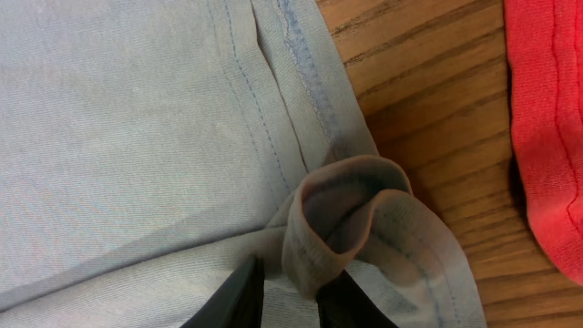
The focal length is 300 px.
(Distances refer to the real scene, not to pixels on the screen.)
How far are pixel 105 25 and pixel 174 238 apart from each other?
0.288ft

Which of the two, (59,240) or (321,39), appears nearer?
(321,39)

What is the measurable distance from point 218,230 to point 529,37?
12.4 cm

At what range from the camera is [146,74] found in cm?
11.3

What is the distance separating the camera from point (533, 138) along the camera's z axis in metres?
0.093

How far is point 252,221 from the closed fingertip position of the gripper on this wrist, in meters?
0.028

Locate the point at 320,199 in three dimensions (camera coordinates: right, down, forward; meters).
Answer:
(0.011, 0.013, 0.103)

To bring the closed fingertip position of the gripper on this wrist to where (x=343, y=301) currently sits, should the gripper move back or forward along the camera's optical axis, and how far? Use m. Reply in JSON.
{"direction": "back", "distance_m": 0.031}

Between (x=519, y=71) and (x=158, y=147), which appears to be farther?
(x=158, y=147)

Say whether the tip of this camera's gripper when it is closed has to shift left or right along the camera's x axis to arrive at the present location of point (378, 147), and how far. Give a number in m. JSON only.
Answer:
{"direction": "right", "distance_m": 0.031}

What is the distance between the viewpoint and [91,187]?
12.6 centimetres

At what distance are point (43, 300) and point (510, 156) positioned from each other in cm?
20.6

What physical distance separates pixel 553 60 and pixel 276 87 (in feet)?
0.282

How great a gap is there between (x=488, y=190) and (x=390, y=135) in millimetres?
38

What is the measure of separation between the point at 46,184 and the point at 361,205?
0.445 ft

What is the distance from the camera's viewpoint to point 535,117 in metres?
0.092

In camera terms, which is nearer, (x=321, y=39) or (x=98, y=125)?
(x=321, y=39)

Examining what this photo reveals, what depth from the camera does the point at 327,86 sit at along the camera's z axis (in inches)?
4.03

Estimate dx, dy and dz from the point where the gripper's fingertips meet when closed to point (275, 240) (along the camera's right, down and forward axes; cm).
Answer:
(-0.5, -0.5, 1.7)

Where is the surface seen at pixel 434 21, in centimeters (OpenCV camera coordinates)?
(4.7, -4.5, 9.3)

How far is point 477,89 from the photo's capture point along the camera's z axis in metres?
0.095

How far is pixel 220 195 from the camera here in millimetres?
116

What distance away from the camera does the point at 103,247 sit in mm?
130

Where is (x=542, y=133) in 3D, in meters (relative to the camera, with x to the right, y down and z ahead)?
(0.079, -0.009, 0.092)

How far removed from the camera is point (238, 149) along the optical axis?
11.2 cm
